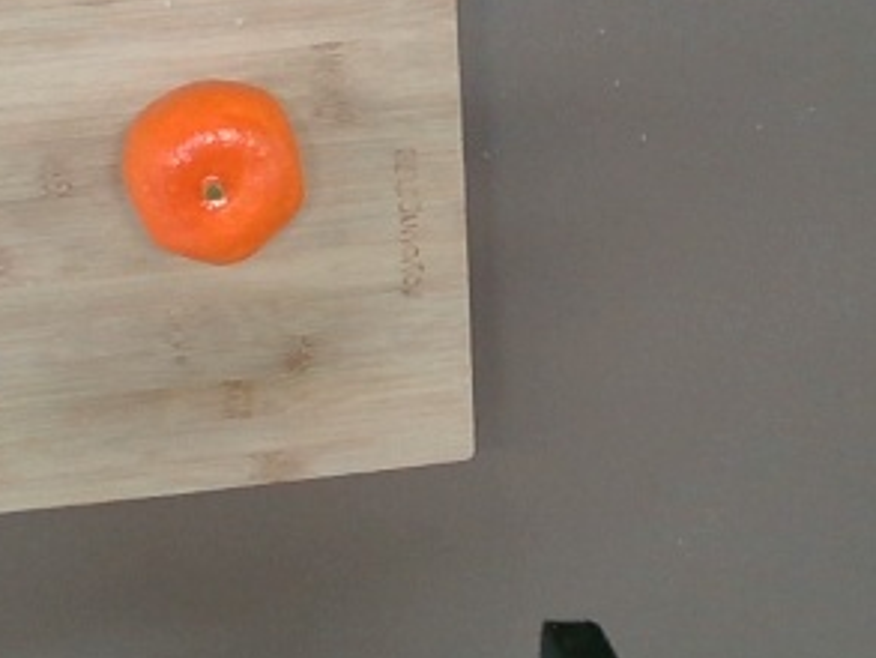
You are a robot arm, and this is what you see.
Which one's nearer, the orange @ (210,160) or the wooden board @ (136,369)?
The orange.
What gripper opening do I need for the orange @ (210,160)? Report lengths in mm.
Around 69 millimetres.
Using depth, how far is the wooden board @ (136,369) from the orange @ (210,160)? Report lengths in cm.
Around 13 centimetres.
